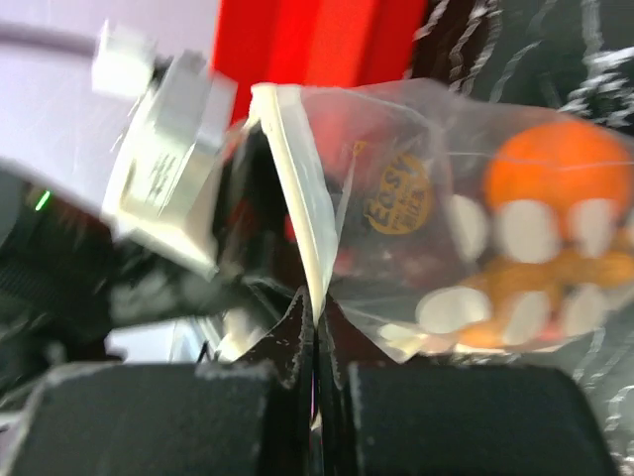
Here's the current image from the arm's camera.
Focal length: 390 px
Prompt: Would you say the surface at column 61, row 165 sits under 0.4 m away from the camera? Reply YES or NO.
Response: NO.

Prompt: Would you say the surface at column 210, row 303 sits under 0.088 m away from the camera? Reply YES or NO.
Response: NO.

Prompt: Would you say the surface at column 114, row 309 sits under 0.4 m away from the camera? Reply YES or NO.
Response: YES.

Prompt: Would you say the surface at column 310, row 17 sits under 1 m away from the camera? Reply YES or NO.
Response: YES.

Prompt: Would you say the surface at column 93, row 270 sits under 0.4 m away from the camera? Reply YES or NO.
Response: YES.

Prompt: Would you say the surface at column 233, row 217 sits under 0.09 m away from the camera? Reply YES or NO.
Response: NO.

